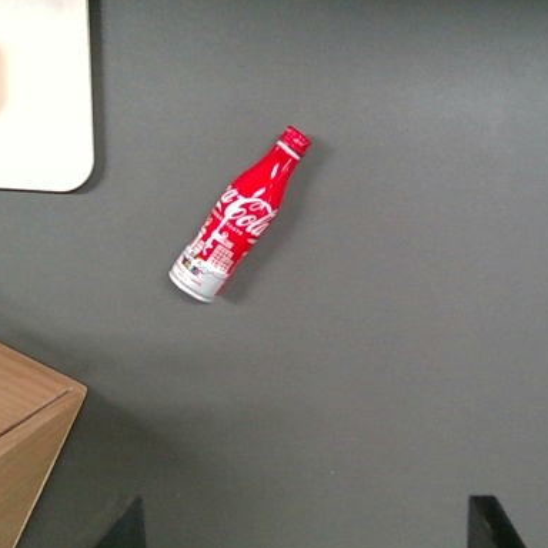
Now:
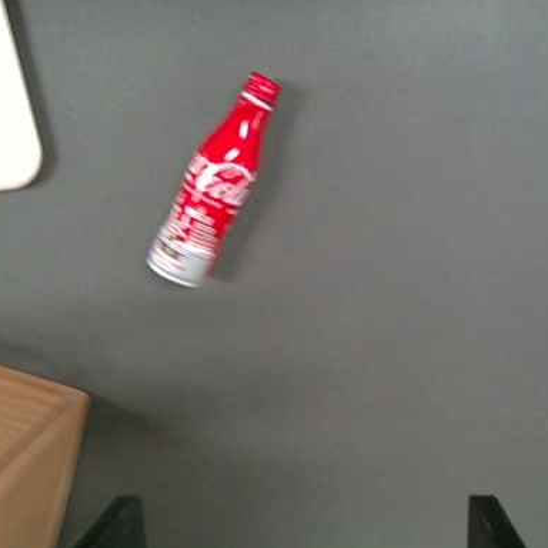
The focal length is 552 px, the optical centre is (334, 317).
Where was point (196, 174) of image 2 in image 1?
[225, 204]
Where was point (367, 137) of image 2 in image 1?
[378, 196]
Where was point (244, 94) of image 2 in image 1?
[279, 143]
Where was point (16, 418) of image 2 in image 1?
[20, 396]
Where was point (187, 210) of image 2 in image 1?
[212, 233]
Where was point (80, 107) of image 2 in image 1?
[135, 132]
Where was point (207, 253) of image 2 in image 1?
[222, 273]
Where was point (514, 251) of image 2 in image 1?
[495, 315]
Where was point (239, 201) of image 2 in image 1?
[257, 232]
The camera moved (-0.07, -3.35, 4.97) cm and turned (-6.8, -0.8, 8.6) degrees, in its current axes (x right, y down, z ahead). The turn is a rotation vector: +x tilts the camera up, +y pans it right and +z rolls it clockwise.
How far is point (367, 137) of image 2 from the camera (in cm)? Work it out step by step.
Match in image 1: (378, 196)
Lens distortion: small
With the camera's turn undone = (378, 196) rotated by (6.8, 0.8, -8.6) degrees = (363, 119)
Disparity in y = 119 - 137 = -18 px
Pixels from centre = 119 - 317 = -198 px
Depth = (focal length * move down - pixels from centre * move ahead) / disparity = (552 * (-3.35) - (-198) * 4.97) / (-18) = (-1849.2 - (-984.06)) / (-18) = -865.14 / (-18) = 48.1 cm
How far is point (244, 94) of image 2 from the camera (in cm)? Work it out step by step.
Match in image 1: (279, 143)
Lens distortion: small
With the camera's turn undone = (279, 143) rotated by (6.8, 0.8, -8.6) degrees = (253, 79)
Disparity in y = 79 - 94 = -15 px
Pixels from centre = 79 - 317 = -238 px
Depth = (focal length * move down - pixels from centre * move ahead) / disparity = (552 * (-3.35) - (-238) * 4.97) / (-15) = (-1849.2 - (-1182.86)) / (-15) = -666.34 / (-15) = 44.4 cm
